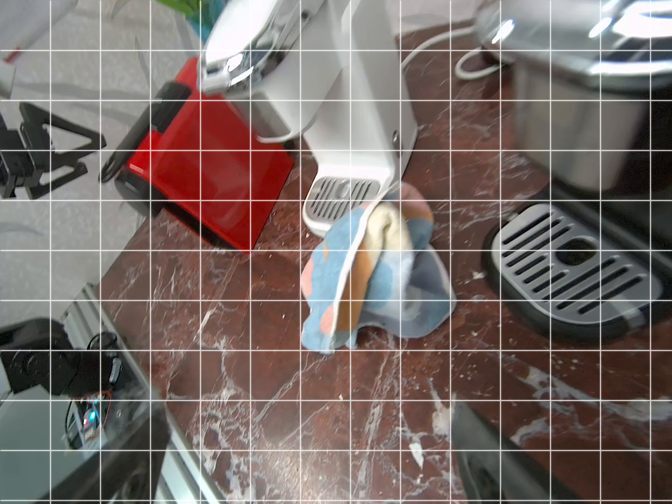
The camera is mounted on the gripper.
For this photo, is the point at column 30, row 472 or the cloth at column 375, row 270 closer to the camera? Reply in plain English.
Should be the cloth at column 375, row 270.
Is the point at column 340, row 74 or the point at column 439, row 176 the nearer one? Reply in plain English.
The nearer one is the point at column 340, row 74.
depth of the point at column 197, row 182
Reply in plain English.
Maybe 358mm.
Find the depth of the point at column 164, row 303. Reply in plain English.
Approximately 471mm.
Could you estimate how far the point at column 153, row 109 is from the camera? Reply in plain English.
328mm, roughly.
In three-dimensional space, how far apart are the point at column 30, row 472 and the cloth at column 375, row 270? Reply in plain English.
Looks like 644mm.
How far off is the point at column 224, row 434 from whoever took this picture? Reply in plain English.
317mm from the camera.
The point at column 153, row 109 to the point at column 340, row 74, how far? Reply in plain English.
It comes to 233mm.
